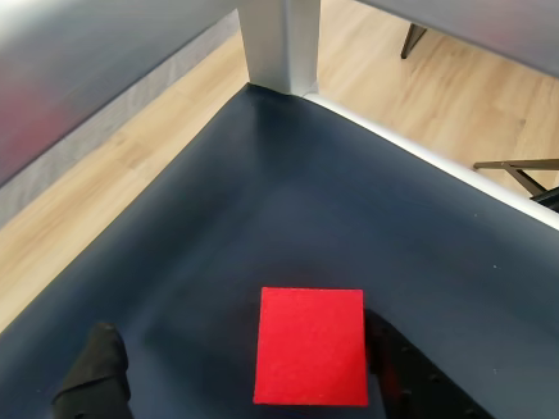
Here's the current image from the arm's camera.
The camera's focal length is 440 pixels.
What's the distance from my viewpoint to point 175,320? Point 175,320 sits about 163 millimetres away.
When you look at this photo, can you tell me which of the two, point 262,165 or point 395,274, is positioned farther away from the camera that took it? Point 262,165, it's more distant.
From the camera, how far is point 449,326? Roughly 158 millimetres from the viewpoint.
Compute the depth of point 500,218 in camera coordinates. I'd say 179 millimetres.
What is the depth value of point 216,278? Close to 171 millimetres.
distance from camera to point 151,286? It's roughly 171 millimetres from the lens.
